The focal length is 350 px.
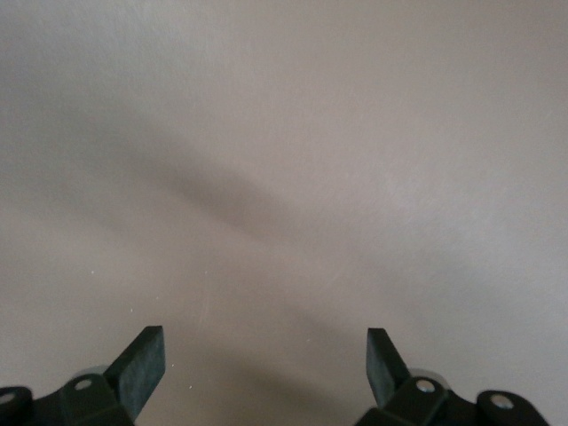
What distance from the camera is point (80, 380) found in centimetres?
10.4

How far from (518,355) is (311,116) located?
0.882ft

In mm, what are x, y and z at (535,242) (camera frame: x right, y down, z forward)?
(196, 20, 269)

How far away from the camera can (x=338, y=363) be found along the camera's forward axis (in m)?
0.29

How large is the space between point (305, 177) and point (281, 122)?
43 millimetres

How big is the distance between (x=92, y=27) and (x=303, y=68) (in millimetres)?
141

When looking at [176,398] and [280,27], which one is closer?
[280,27]

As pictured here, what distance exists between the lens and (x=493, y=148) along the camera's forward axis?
250mm

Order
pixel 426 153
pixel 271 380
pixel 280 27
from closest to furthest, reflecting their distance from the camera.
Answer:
pixel 280 27 < pixel 426 153 < pixel 271 380

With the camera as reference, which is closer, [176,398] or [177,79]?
[177,79]

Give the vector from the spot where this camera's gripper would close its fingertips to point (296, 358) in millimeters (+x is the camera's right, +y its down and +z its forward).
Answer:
(19, 56, 123)

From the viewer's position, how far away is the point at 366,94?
239mm

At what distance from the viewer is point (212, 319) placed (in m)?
0.28

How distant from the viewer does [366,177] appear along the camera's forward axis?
253mm

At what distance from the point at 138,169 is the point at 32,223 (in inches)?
3.58

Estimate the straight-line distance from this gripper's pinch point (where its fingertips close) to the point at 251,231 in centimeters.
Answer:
10.9

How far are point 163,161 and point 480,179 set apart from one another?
0.766ft

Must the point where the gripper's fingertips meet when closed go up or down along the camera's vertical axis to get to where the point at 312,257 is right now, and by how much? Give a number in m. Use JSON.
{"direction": "up", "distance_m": 0.031}

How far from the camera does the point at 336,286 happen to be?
27.3cm

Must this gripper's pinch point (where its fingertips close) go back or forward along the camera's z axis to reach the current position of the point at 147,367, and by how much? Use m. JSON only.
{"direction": "back", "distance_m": 0.031}

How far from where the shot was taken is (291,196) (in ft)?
0.83

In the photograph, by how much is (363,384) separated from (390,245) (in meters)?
0.13

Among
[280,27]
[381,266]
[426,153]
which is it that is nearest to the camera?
[280,27]

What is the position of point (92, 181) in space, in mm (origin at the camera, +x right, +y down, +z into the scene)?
(-140, -26, 247)

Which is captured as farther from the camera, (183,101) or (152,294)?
(152,294)

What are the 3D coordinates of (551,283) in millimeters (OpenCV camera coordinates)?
(216, 54, 278)

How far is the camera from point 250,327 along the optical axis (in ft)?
0.91
